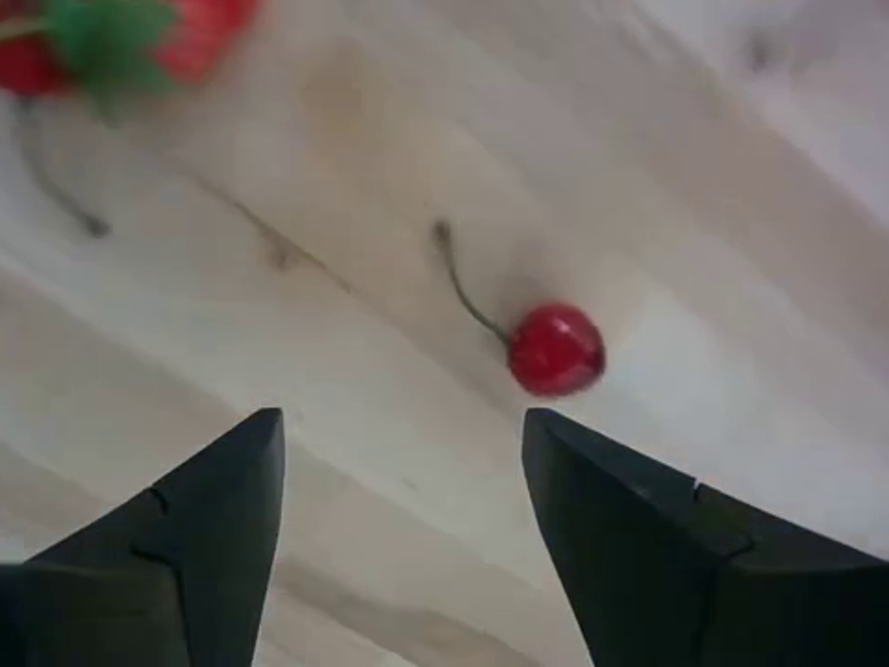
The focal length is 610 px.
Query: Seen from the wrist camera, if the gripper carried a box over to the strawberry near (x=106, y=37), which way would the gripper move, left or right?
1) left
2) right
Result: 1
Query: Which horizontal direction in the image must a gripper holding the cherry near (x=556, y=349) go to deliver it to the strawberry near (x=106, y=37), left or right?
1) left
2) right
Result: 1
